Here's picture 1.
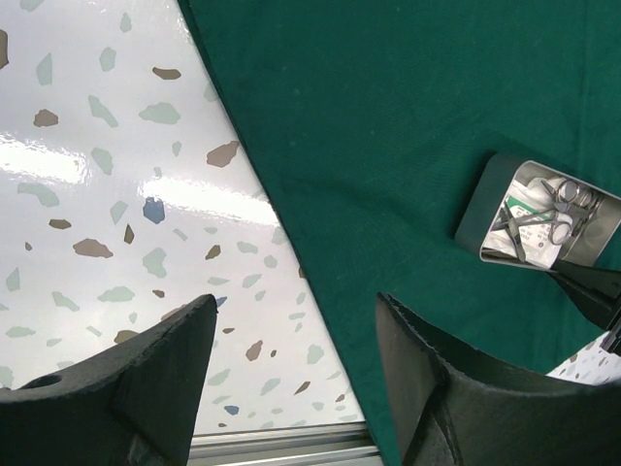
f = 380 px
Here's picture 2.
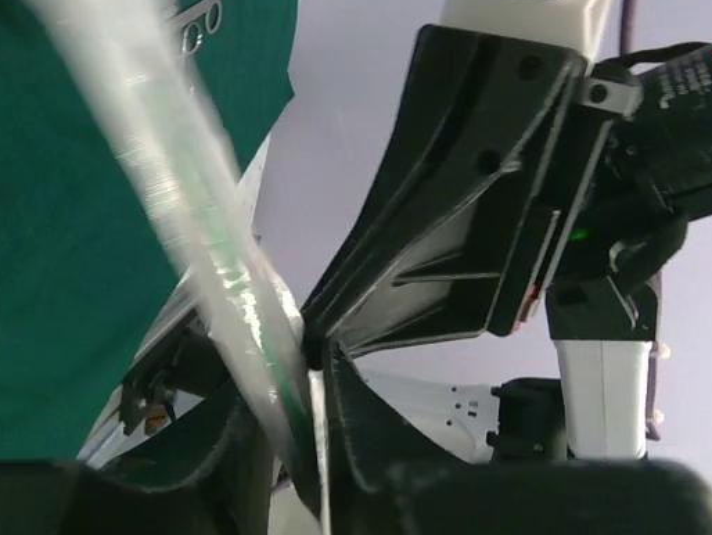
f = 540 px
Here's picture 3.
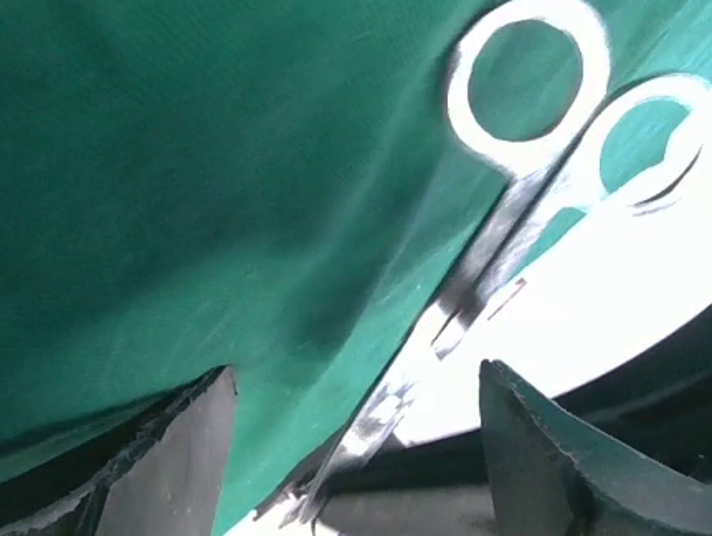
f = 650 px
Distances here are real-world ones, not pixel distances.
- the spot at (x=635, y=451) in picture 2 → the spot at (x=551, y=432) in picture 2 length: 76 mm
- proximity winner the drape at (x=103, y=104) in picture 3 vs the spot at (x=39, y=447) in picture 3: the drape at (x=103, y=104) in picture 3
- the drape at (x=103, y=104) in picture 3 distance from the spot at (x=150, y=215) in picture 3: 21 mm
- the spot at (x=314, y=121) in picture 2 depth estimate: 769 mm
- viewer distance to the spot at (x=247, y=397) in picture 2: 101 mm
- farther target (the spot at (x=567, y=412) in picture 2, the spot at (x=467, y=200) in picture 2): the spot at (x=567, y=412) in picture 2
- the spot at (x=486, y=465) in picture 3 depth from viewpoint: 139 mm
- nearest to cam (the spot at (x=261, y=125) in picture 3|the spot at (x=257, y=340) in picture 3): the spot at (x=261, y=125) in picture 3
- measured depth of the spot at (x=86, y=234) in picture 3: 69 mm
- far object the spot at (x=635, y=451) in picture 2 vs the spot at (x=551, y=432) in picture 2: the spot at (x=551, y=432) in picture 2
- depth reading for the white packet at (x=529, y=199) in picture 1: 342 mm
